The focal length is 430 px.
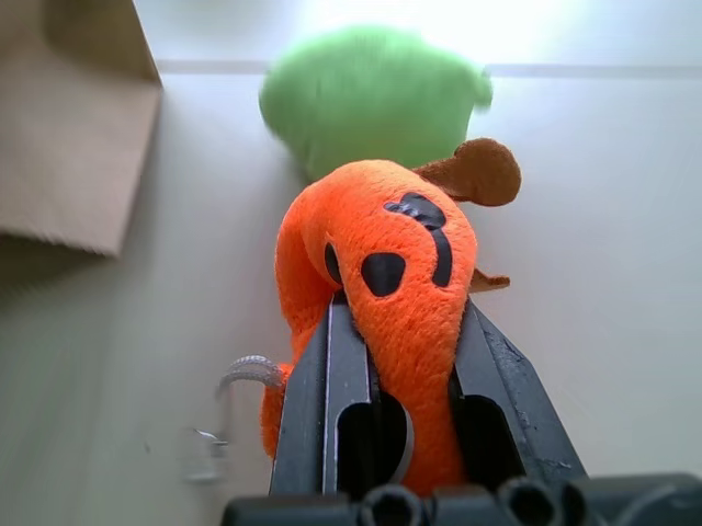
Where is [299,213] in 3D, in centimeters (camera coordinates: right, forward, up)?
(-1.1, 10.6, 1.2)

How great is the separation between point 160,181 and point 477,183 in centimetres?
14.2

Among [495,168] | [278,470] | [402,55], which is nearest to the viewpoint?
[278,470]

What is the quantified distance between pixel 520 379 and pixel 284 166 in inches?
5.98

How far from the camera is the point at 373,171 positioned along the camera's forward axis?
3.77 inches

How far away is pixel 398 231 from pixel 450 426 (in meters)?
0.033

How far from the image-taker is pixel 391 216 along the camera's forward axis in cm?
8.1

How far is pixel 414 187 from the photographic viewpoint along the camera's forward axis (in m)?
0.087

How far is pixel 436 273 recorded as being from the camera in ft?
0.236

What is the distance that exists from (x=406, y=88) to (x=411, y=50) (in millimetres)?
16

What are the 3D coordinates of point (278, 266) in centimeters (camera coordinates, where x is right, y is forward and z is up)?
(-1.8, 11.5, -0.1)

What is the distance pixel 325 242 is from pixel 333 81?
97 mm

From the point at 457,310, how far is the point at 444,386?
0.013m

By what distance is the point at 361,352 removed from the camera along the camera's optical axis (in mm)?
69

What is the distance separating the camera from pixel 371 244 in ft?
0.257

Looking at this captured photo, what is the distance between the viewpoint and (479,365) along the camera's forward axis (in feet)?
0.216

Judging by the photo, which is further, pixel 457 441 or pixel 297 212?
pixel 297 212

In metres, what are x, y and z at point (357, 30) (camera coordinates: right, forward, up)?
(0.005, 0.170, 0.093)

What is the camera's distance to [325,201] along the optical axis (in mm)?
95

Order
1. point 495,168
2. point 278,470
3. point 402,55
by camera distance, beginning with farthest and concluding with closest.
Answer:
point 402,55 → point 495,168 → point 278,470

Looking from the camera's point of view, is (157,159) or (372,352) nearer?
(372,352)

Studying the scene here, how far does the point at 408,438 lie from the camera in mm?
64

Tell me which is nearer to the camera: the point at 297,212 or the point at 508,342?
the point at 508,342
